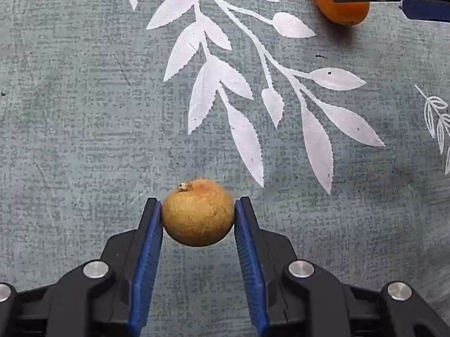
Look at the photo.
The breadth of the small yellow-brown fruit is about 26 mm.
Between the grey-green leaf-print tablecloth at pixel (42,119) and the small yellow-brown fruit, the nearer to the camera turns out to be the small yellow-brown fruit.
